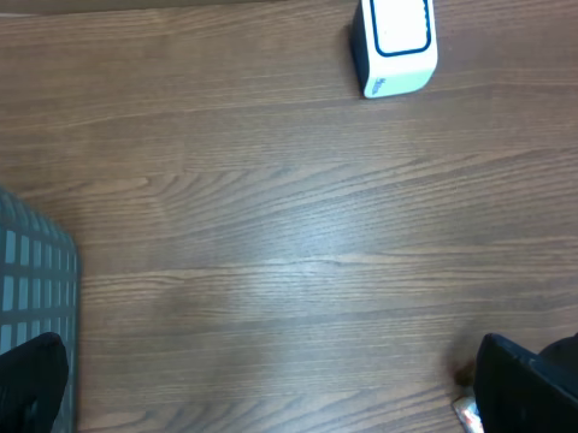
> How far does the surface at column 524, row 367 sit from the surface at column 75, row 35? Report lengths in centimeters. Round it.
That's roughly 64 cm.
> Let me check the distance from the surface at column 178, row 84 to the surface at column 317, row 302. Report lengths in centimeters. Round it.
About 35 cm apart.
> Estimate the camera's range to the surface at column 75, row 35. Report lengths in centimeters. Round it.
About 54 cm from the camera.
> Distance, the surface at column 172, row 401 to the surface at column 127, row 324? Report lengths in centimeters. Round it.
11 cm
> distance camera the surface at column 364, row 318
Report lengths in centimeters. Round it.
Its depth is about 49 cm.
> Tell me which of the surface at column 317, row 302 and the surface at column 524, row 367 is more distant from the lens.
The surface at column 317, row 302 is more distant.
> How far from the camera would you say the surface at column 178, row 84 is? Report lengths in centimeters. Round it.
53 cm or so.
